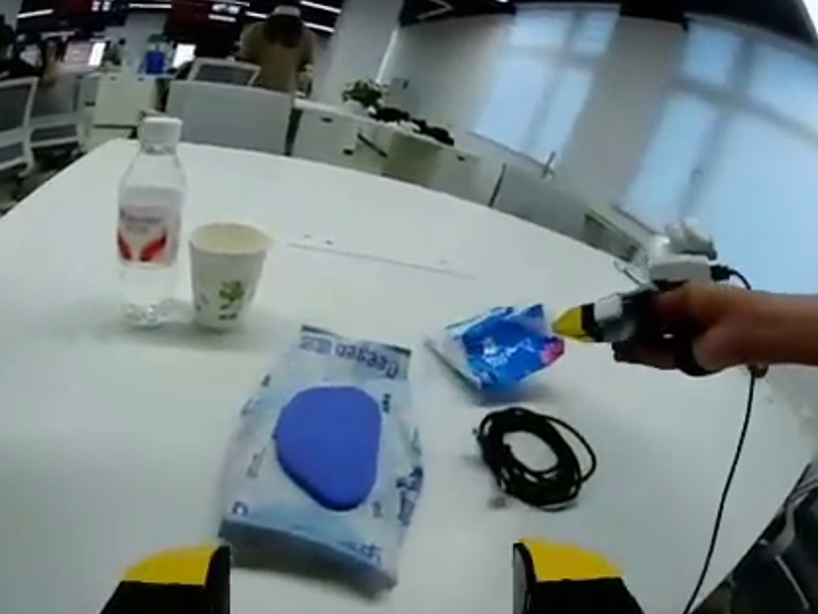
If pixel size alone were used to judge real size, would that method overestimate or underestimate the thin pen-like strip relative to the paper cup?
underestimate
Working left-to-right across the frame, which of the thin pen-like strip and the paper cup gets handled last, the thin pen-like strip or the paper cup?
the thin pen-like strip
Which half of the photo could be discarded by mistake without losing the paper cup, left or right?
right
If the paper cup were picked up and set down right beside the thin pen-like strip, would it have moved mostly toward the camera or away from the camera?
away from the camera
